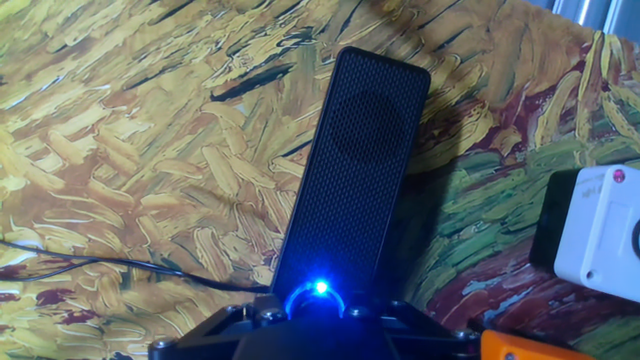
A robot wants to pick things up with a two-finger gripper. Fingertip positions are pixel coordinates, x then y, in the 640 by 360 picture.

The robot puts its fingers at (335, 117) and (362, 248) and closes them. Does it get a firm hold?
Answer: No

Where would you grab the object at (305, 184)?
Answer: [[289, 165], [409, 200]]

